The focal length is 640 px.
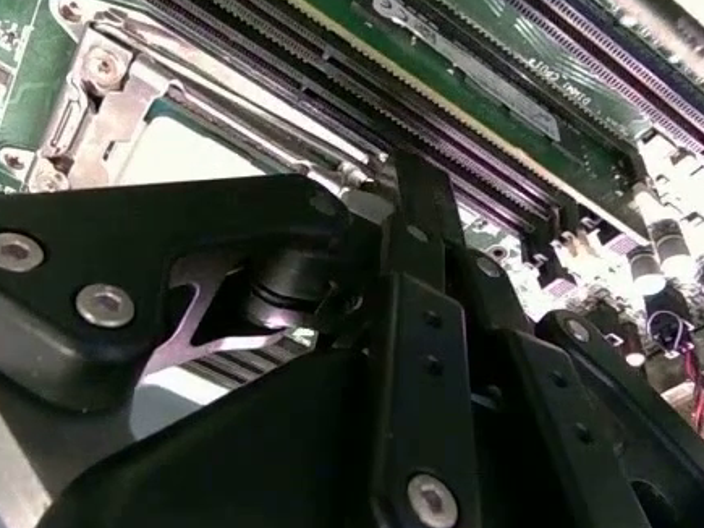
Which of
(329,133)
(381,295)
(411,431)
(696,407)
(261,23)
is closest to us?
(411,431)

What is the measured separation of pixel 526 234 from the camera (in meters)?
0.17

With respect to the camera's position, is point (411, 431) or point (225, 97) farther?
point (225, 97)

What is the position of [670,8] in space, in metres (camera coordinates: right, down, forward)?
(0.033, -0.026, 0.063)

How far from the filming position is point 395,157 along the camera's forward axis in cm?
14.7

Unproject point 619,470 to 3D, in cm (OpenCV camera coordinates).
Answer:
(3.4, 2.6, 8.2)

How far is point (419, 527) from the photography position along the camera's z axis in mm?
63

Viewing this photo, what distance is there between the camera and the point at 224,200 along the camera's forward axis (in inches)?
4.11

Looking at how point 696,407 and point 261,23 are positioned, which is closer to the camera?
point 261,23

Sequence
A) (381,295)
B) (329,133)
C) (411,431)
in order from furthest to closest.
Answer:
1. (329,133)
2. (381,295)
3. (411,431)

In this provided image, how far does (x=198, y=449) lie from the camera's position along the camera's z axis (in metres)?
0.07

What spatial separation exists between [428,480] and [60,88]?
142 mm

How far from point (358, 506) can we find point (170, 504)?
18mm

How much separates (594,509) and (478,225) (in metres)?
0.11

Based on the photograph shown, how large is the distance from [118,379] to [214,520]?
0.070ft

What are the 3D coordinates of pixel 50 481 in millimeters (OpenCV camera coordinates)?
(-31, 23, 68)

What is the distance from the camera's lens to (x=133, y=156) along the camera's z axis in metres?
0.17

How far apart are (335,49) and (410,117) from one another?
24mm

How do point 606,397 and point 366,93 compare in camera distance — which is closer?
point 606,397

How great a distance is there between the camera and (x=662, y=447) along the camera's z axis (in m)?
0.10

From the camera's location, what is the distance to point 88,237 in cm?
8.3

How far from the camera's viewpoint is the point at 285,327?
0.12m

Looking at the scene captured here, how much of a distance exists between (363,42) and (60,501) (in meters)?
0.08
